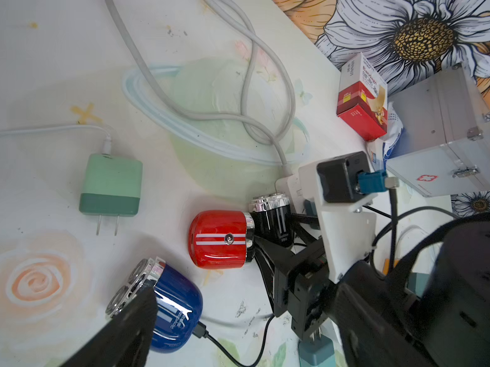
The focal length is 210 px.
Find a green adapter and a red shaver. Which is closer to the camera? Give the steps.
Green adapter: at (110, 194), depth ≈ 16.9 cm
Red shaver: at (221, 231), depth ≈ 21.1 cm
Depths: 16.9 < 21.1
Closer: green adapter
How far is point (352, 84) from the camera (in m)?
0.419
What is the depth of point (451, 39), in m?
0.390
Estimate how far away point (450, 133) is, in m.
0.378
